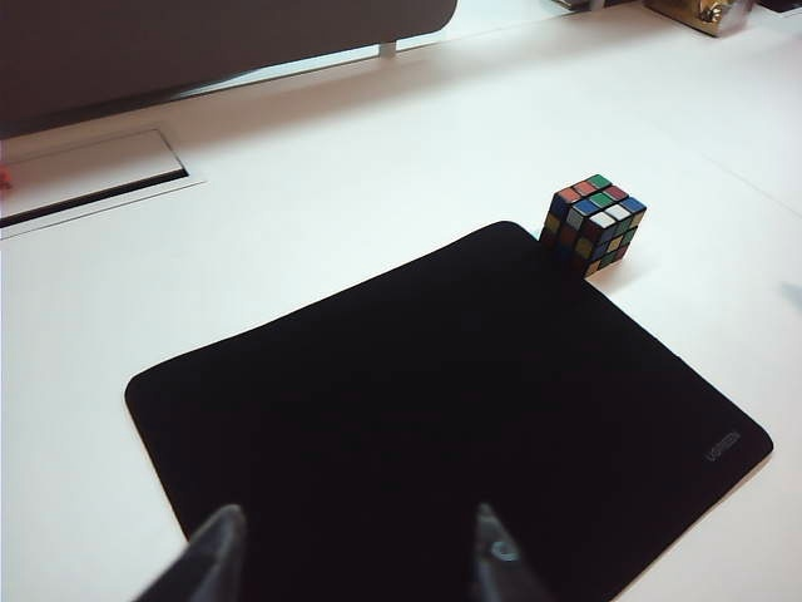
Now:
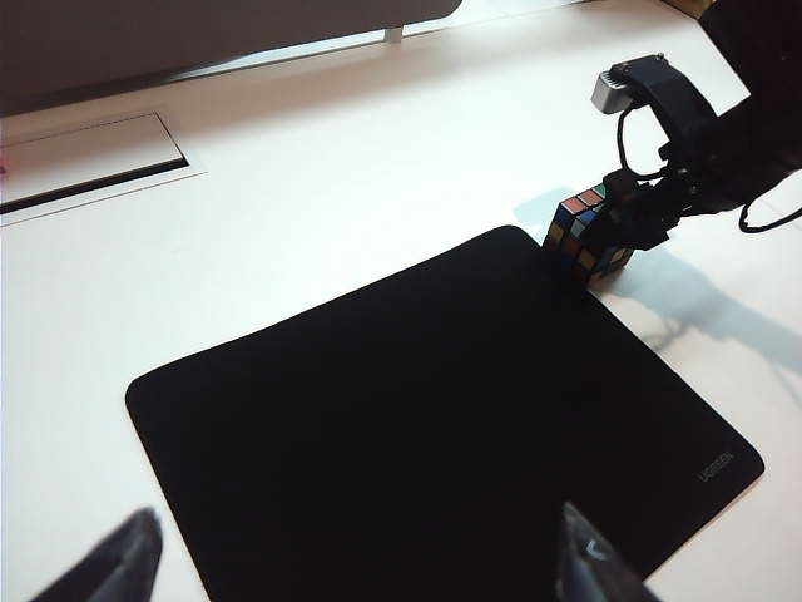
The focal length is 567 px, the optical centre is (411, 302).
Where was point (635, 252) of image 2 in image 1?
[633, 242]
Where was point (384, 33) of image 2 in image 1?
[378, 48]
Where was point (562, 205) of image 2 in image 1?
[557, 195]
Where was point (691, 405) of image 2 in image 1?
[694, 388]
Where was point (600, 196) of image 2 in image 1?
[594, 186]
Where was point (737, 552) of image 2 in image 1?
[749, 531]
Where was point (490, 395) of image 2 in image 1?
[489, 383]
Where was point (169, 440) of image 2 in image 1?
[168, 434]
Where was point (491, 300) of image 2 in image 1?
[489, 292]
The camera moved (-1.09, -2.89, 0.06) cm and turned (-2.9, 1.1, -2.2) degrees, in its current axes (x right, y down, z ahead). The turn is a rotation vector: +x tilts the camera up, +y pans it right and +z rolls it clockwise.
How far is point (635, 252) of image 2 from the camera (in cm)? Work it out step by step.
In image 1: (633, 242)
Lens distortion: small
With the camera's turn undone = (633, 242) rotated by (2.9, -1.1, 2.2) degrees = (625, 222)
Shift in y = 222 − 252 = -30 px
Pixels from centre = 222 − 302 = -80 px
Depth = (focal length × move down − pixels from centre × move ahead) / shift = (567 × (-2.89) − (-80) × 0.06) / (-30) = (-1638.63 − (-4.8)) / (-30) = -1633.83 / (-30) = 54.5 cm
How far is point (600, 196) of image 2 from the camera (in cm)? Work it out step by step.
In image 1: (594, 186)
Lens distortion: small
With the camera's turn undone = (594, 186) rotated by (2.9, -1.1, 2.2) degrees = (589, 164)
Shift in y = 164 − 196 = -32 px
Pixels from centre = 164 − 302 = -138 px
Depth = (focal length × move down − pixels from centre × move ahead) / shift = (567 × (-2.89) − (-138) × 0.06) / (-32) = (-1638.63 − (-8.28)) / (-32) = -1630.35 / (-32) = 50.9 cm
